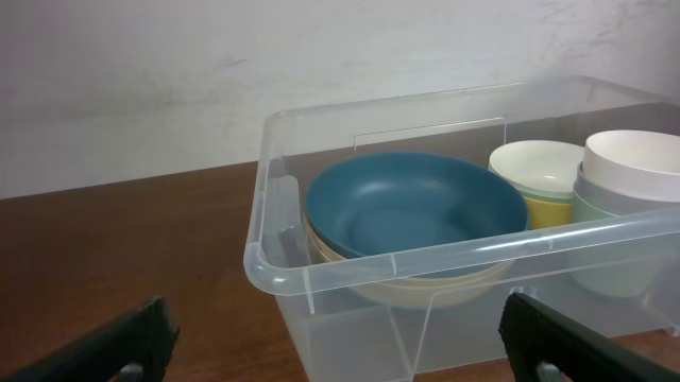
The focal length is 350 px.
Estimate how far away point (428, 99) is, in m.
0.399
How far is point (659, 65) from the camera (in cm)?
66.5
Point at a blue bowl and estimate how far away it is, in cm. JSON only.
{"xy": [393, 202], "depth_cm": 39.6}
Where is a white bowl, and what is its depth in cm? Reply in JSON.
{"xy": [631, 158], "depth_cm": 25.1}
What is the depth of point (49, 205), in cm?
52.9
